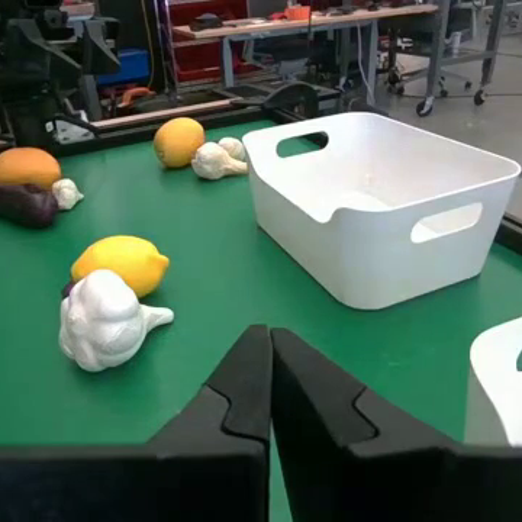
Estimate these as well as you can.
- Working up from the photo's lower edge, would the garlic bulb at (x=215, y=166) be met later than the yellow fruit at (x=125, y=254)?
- yes
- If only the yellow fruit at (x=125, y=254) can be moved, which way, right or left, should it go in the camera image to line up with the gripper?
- right
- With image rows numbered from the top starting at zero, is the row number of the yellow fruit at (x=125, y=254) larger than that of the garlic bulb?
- yes
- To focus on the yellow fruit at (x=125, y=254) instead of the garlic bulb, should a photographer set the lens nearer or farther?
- nearer
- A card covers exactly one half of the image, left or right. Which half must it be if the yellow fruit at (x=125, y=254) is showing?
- right
